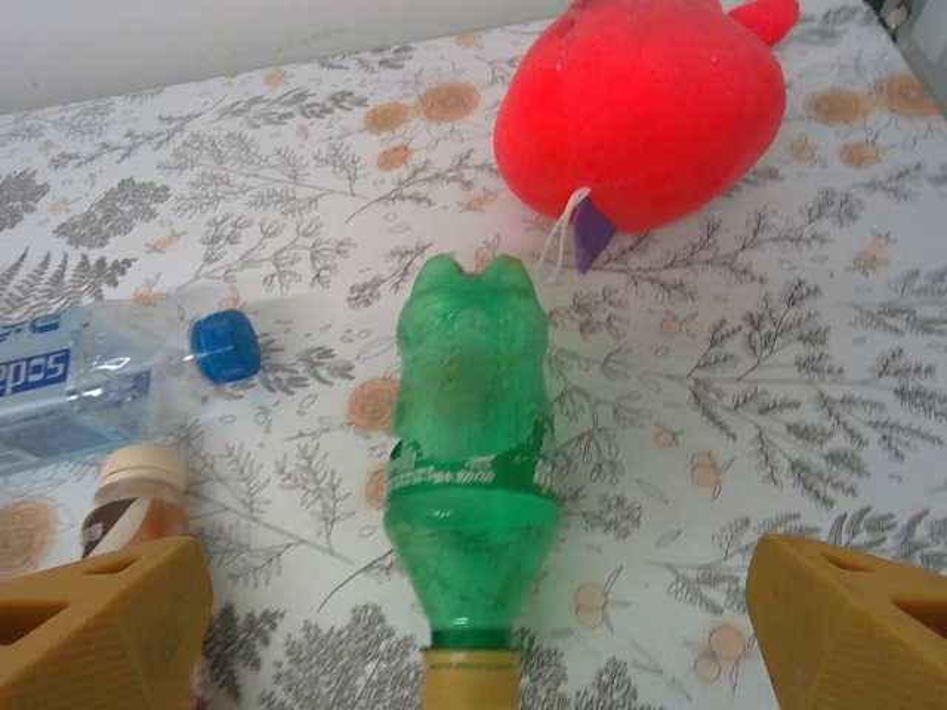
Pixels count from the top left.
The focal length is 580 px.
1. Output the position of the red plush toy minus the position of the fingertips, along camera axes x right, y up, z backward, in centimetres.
(6.0, 12.5, -12.4)
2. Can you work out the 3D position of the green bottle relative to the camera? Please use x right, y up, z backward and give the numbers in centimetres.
(-0.1, -3.7, -18.1)
